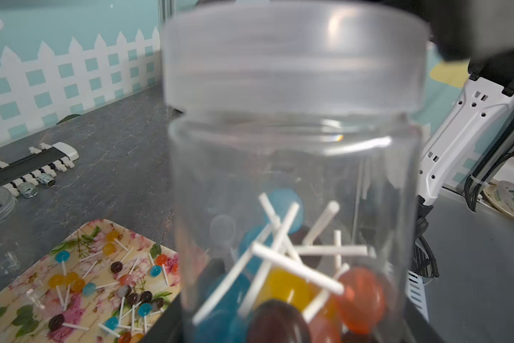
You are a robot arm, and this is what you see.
how far ahead of the gripper tips is the flowered tray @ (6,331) along its axis
Use inches. Number only. Answer: 3.7
Could you tell me how far to the left or right the flowered tray is from the fingers? Use inches. Number only. Positive means right. Answer: -12.7
Given the wrist camera frame, should the end effector be moved up or down to point directly at the flowered tray? Answer: down
